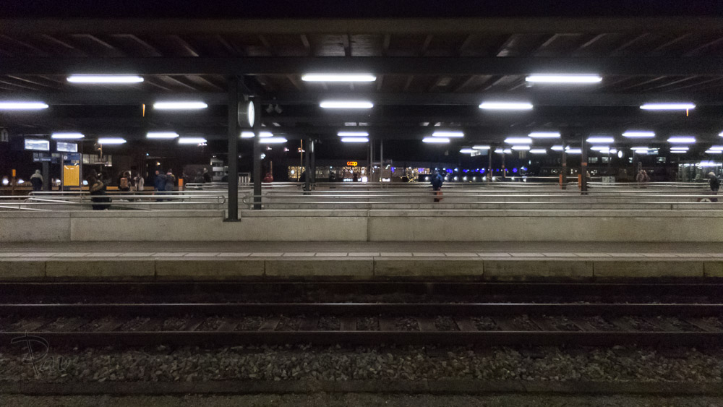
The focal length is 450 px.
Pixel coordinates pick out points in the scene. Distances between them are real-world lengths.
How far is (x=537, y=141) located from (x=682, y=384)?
24109mm

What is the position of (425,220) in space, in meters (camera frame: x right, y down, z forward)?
(1.54, 0.42, 10.76)

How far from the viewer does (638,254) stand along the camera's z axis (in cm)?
895

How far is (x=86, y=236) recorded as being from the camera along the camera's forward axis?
10.9m

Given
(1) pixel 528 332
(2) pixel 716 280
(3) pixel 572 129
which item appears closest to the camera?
(1) pixel 528 332

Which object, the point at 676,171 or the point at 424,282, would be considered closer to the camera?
the point at 424,282

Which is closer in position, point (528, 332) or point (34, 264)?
point (528, 332)

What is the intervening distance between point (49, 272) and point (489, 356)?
7877 millimetres

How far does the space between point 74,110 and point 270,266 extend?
576 inches

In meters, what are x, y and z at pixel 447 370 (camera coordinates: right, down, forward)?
(0.94, 1.84, 4.92)

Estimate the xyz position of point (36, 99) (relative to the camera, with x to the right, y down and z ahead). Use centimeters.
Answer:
(-926, -297, 1272)

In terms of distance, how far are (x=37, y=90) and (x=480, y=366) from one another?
48.4 feet

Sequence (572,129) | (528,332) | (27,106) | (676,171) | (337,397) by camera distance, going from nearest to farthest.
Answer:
(337,397)
(528,332)
(27,106)
(572,129)
(676,171)

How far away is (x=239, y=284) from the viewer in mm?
7883

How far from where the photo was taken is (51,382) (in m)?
4.51

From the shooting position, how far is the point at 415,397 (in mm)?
4211

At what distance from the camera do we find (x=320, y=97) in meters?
13.2

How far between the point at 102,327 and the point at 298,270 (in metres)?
3.18

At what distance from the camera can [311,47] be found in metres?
9.84

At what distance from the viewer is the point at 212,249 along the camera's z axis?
969 cm

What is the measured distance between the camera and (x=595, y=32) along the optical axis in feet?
24.2

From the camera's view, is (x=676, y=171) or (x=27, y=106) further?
(x=676, y=171)

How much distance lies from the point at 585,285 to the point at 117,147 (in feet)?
167
